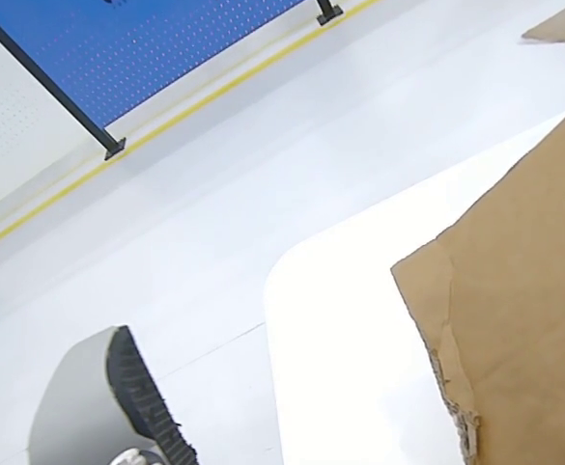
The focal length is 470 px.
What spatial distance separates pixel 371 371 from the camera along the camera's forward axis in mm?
305

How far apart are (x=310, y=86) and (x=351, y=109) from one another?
378 mm

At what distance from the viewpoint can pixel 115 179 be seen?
273.1 centimetres

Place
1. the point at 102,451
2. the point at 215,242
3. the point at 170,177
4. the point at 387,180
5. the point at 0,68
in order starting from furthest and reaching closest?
the point at 0,68, the point at 170,177, the point at 215,242, the point at 387,180, the point at 102,451

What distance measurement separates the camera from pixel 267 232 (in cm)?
172.6

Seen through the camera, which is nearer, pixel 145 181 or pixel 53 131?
pixel 145 181

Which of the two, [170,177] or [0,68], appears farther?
[0,68]

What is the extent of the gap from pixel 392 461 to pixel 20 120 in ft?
10.42

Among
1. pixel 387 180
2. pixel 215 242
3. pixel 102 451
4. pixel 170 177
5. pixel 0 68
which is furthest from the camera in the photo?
pixel 0 68

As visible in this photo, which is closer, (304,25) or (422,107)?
(422,107)

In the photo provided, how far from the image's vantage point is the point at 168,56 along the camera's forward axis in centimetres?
287.0

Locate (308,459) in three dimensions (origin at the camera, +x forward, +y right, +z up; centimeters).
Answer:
(28.3, 1.4, -14.6)

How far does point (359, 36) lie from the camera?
7.876 ft

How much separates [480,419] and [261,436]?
1.12m

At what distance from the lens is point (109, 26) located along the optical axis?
9.036 feet

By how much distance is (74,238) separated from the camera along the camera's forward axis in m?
2.52

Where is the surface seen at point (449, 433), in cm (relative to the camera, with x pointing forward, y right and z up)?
(24.5, 9.6, -11.6)

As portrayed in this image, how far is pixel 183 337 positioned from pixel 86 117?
1857 millimetres

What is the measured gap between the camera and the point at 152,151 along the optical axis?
2.73 m

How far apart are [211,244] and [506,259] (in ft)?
5.70

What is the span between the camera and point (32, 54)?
2.80 meters

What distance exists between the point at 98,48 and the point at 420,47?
5.515 feet

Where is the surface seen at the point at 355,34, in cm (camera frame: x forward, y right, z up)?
(243.5, 36.0, 94.0)
